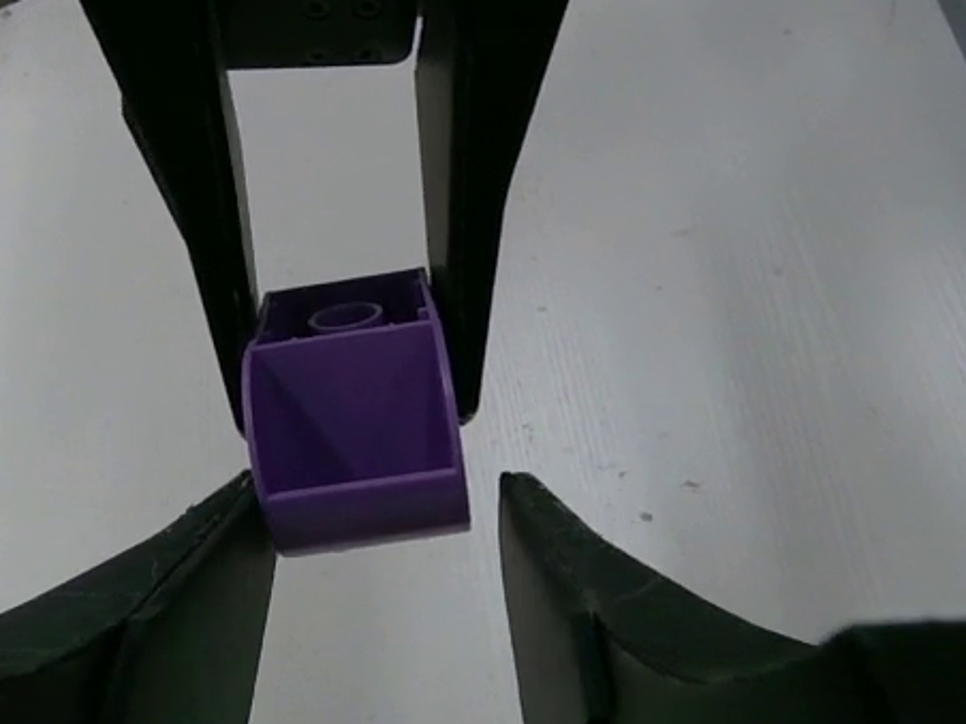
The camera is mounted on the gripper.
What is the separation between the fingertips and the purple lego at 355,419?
0.016 metres
